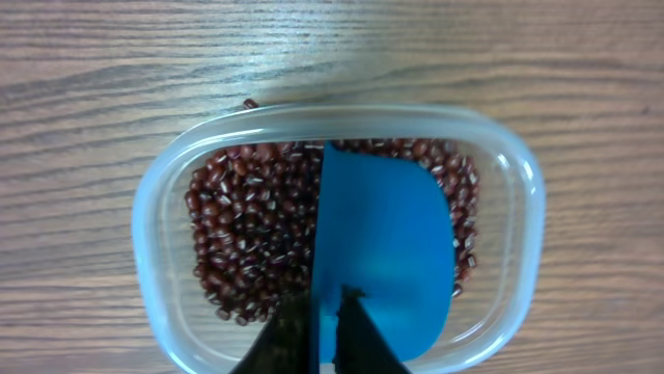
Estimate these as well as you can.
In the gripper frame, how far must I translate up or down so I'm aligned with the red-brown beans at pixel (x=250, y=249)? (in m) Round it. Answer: 0.02 m down
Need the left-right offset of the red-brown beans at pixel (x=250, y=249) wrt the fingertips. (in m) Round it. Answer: 0.04 m left
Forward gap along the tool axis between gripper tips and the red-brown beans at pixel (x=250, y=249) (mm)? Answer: Approx. 57 mm
